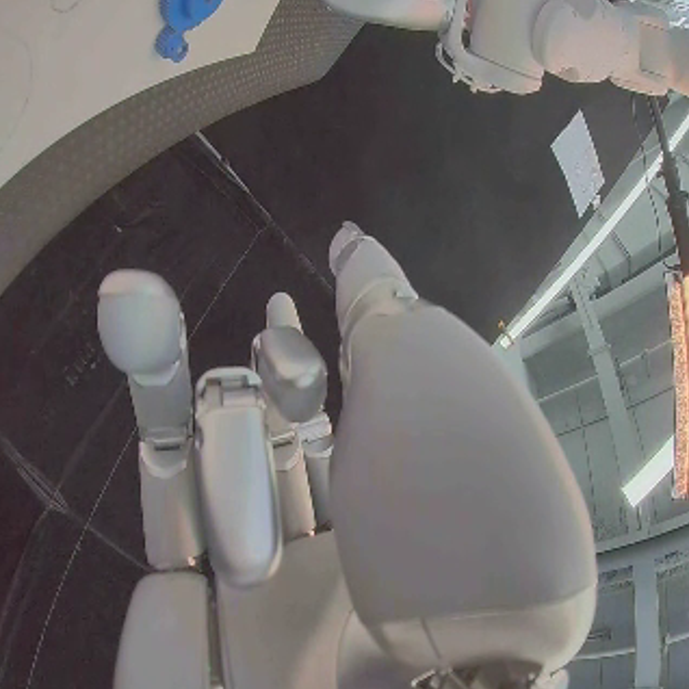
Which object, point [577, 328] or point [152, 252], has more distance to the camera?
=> point [577, 328]
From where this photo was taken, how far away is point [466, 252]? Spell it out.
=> one hundred four centimetres
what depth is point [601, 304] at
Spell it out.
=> two hundred five centimetres
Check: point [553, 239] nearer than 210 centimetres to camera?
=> yep
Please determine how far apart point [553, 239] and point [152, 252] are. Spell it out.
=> one hundred forty-three centimetres
